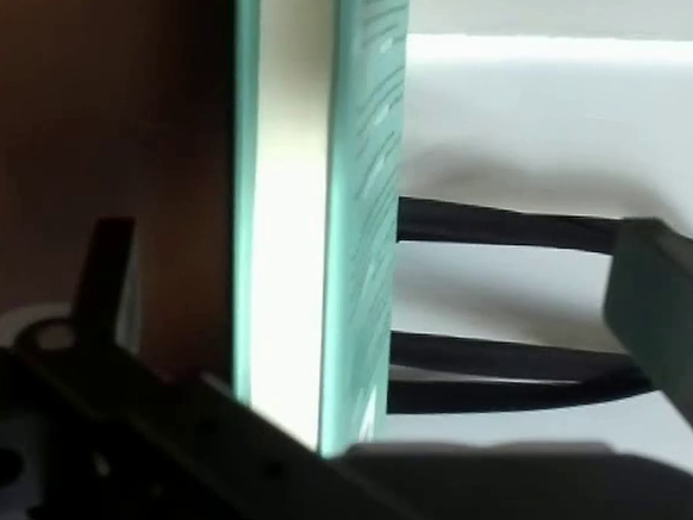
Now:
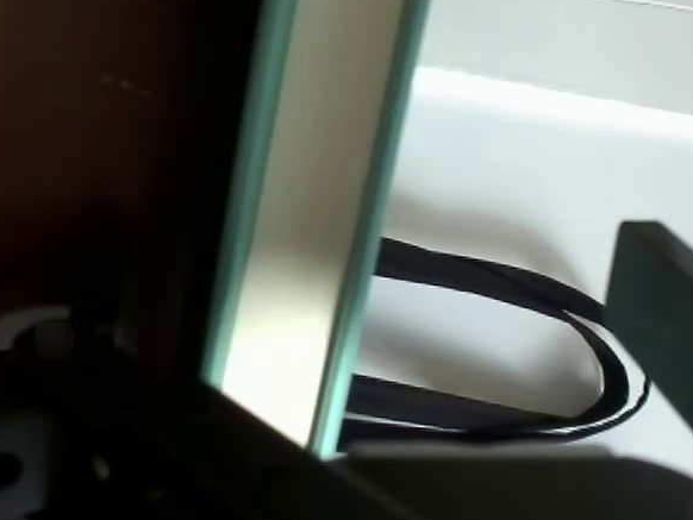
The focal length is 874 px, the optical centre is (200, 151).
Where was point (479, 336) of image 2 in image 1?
[586, 290]
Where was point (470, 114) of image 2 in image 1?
[558, 75]
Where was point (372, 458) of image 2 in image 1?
on the gripper
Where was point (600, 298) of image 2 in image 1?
out of view
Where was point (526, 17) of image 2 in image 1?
out of view
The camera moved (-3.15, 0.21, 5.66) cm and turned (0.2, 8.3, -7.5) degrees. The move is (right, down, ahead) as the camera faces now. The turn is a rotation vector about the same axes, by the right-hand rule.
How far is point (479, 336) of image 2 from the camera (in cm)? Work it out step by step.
Match in image 1: (586, 290)
Lens distortion: small
With the camera's turn undone = (586, 290) rotated by (-0.2, -8.3, 7.5) degrees = (423, 325)
Disparity in x = 423 - 479 = -56 px
Pixels from centre = 423 - 200 = 223 px
Depth = (focal length * move right - pixels from centre * move ahead) / disparity = (874 * (-3.15) - 223 * 5.66) / (-56) = (-2753.1 - 1262.18) / (-56) = -4015.28 / (-56) = 71.7 cm
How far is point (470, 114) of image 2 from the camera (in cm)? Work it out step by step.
Match in image 1: (558, 75)
Lens distortion: small
With the camera's turn undone = (558, 75) rotated by (-0.2, -8.3, 7.5) degrees = (424, 119)
Disparity in x = 424 - 470 = -46 px
Pixels from centre = 424 - 200 = 224 px
Depth = (focal length * move right - pixels from centre * move ahead) / disparity = (874 * (-3.15) - 224 * 5.66) / (-46) = (-2753.1 - 1267.84) / (-46) = -4020.94 / (-46) = 87.4 cm
